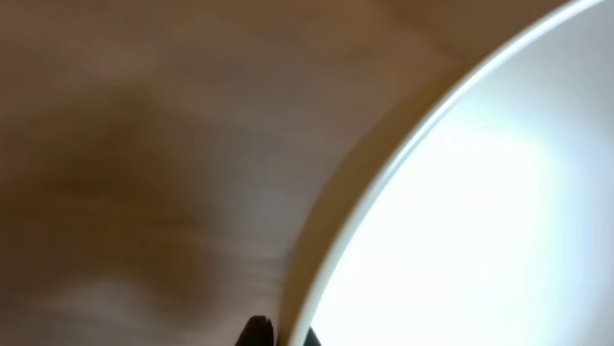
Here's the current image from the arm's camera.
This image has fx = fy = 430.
Question: How far from the camera would you say point (252, 24) is in centimeters? Roughly is fine. Answer in JSON.
Answer: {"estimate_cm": 35}

Question: Determine whether point (40, 281) is located at a distance greater than 56 cm from the camera. Answer in JSON.
Answer: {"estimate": false}

Question: If I'm looking through this camera, how far away is point (483, 43) in centimeters? Roughly is fine. Answer in JSON.
Answer: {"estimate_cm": 48}

